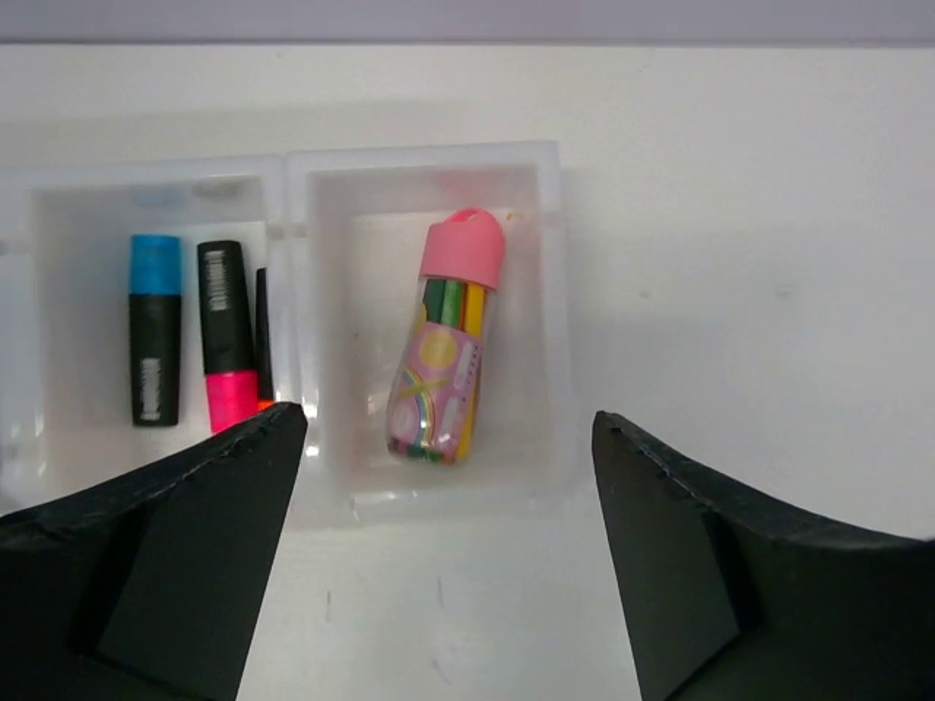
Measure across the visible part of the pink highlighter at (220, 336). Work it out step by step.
True span: about 2.6 cm
Edge pixels: (202, 338), (251, 333)
Span in pixels = sqrt((251 - 202)^2 + (338 - 333)^2) = 49 px
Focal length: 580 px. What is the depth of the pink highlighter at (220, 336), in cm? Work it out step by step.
Depth = focal length * true span / span in pixels = 580 * 2.6 / 49 = 30.8 cm
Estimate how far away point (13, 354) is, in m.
0.246
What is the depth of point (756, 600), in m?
0.066
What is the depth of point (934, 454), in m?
0.334
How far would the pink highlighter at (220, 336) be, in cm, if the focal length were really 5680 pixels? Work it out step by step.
Depth = focal length * true span / span in pixels = 5680 * 2.6 / 49 = 301.4 cm
